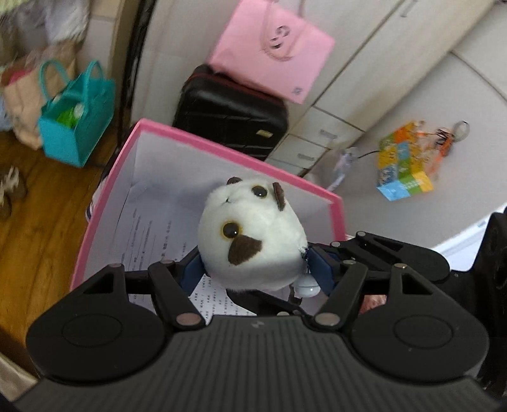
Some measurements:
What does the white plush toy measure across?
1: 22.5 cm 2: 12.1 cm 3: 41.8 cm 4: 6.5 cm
4
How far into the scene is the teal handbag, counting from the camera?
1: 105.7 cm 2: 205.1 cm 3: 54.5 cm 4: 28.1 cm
3
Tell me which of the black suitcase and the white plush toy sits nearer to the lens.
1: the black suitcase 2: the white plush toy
2
